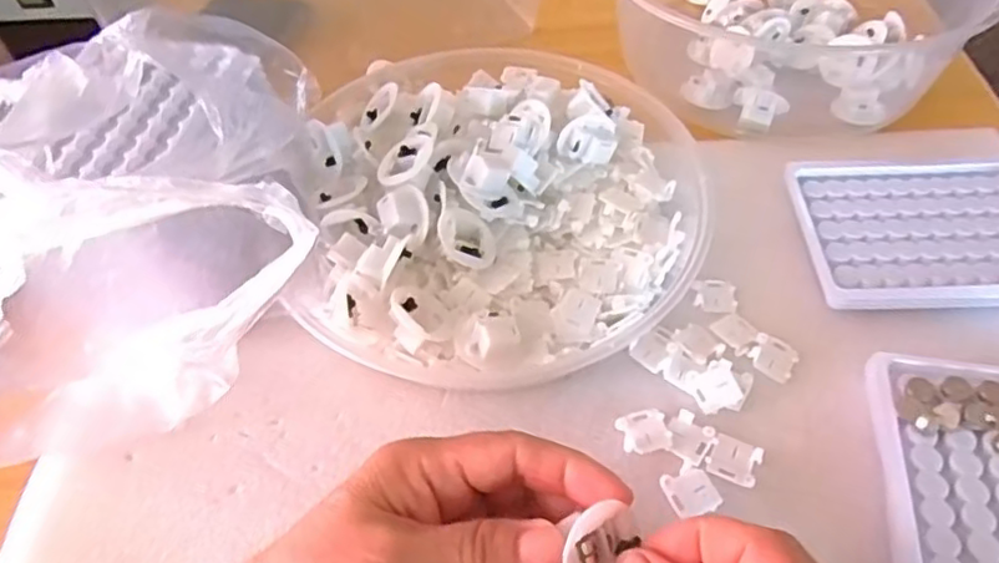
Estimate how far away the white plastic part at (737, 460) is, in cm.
31.8
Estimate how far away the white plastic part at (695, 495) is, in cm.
30.7
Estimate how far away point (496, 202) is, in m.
0.364
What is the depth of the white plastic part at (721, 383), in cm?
33.9
